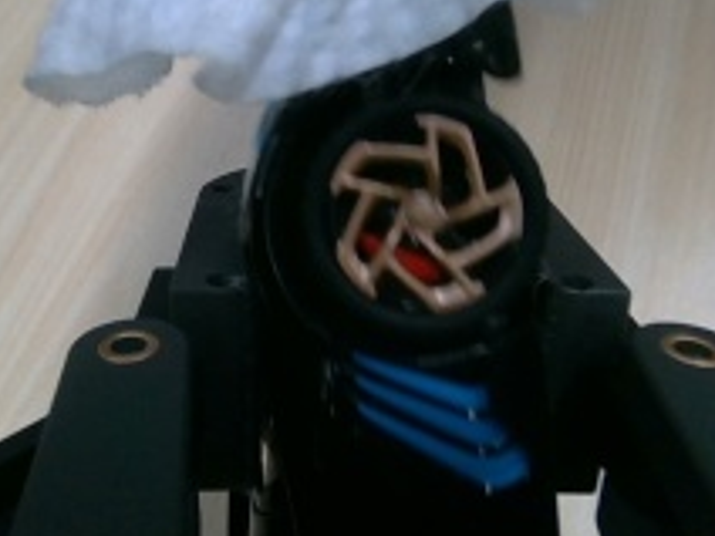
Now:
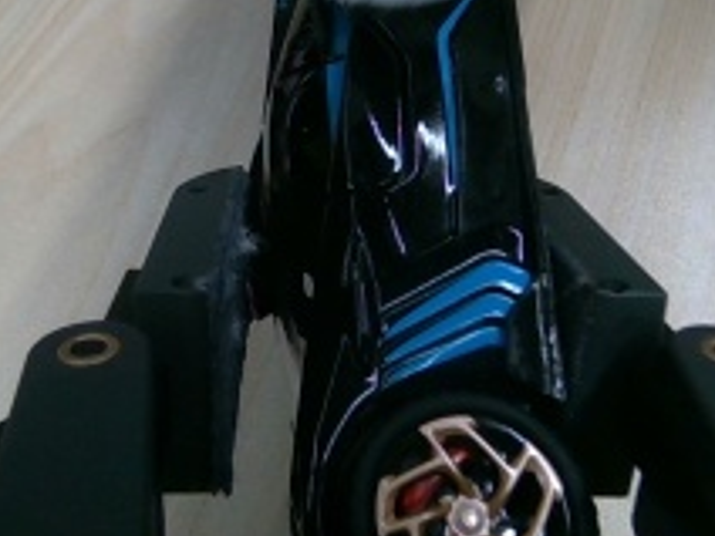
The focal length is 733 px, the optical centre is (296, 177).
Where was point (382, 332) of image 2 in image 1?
moved
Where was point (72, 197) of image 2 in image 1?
hidden
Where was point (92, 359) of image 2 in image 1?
on the gripper
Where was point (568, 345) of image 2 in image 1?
on the gripper
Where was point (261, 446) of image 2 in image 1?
out of view
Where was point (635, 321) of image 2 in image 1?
on the gripper
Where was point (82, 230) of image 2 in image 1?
out of view
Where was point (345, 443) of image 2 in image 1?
on the gripper
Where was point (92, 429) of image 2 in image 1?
on the gripper
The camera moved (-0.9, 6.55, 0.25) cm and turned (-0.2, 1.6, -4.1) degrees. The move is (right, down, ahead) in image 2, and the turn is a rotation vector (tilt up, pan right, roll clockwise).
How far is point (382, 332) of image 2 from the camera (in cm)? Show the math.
Same point in image 1: it moved, so can't triangulate
Estimated depth ≈ 7.3 cm
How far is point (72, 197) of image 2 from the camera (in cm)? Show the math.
Same point in image 1: hidden, so can't triangulate
Estimated depth ≈ 15.5 cm
